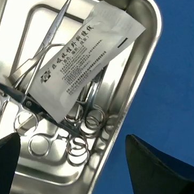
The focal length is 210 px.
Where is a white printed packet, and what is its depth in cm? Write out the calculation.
Position in the image: (83, 58)
Edge pixels: (39, 104), (125, 11)
Span in the image = sqrt((125 - 39)^2 + (104 - 11)^2) = 127 px
Real span ≈ 13.0 cm
Depth = focal length * real span / span in the image = 210 * 13.0 / 127 = 21.5 cm
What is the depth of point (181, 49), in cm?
24.1
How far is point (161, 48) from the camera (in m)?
0.239
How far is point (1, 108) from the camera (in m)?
0.240
